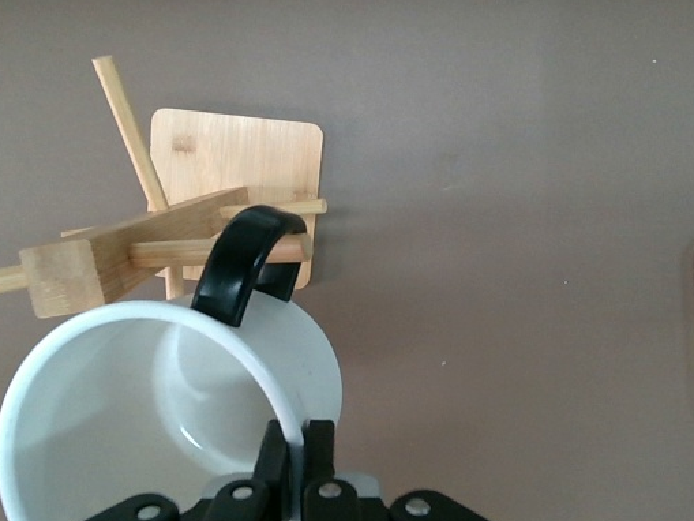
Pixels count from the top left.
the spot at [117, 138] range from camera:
0.487 m
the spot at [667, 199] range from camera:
0.515 m
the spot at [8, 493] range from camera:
0.152 m
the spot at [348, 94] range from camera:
0.487 m
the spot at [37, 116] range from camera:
0.481 m
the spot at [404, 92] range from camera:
0.488 m
